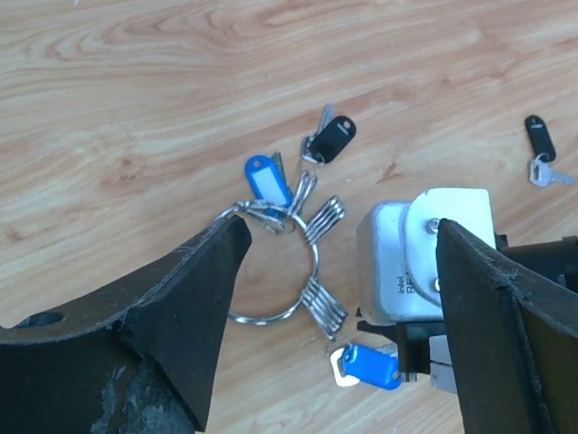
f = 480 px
In this gripper-camera view, which is farther from the fingertips: the blue-tagged key located at (263, 175) or the thin silver key located at (541, 175)?
thin silver key
With respect to the black tag located at (339, 132), what is the relative position of the blue-tagged key located at (263, 175) along the camera's left/right, up/down and forward/back axes? [centimeters] Use signs: + is left and up and forward.
(5.5, -3.3, -3.1)
